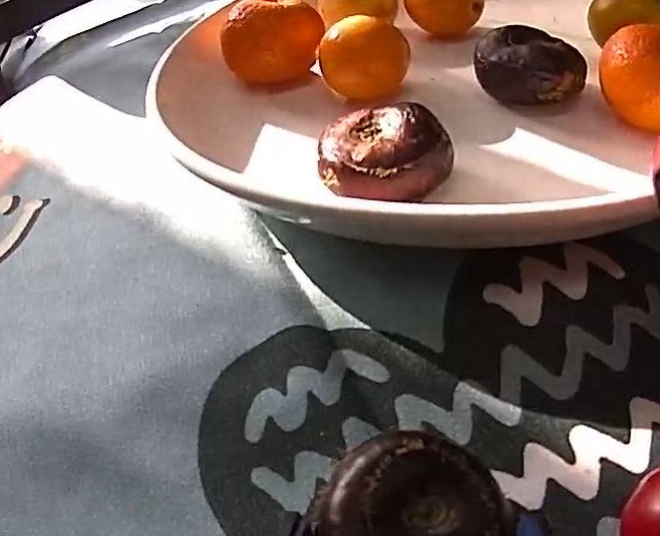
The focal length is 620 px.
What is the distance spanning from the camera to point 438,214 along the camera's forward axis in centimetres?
14.8

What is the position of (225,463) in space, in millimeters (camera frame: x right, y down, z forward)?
(-28, 50, 153)

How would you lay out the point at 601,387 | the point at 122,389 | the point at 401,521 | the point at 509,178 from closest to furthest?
the point at 401,521 < the point at 601,387 < the point at 122,389 < the point at 509,178

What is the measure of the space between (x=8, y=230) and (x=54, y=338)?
8.5cm

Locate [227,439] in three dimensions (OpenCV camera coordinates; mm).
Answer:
(-28, 45, 158)

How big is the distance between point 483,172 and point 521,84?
0.146ft

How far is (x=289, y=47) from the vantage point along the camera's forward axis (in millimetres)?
254

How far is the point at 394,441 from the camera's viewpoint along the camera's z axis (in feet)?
0.410

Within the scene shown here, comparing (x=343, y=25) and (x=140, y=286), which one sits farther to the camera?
(x=343, y=25)

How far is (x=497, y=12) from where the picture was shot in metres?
0.307

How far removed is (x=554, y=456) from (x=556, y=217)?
0.193 feet

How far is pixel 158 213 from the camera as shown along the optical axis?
23.0cm

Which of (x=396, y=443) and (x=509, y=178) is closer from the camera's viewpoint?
(x=396, y=443)

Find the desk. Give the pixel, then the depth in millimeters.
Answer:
(12, 436), 170 millimeters

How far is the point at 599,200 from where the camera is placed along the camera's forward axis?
0.143 meters

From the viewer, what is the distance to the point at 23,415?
175 mm

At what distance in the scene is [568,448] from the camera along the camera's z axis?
138 millimetres

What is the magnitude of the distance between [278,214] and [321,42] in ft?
0.322
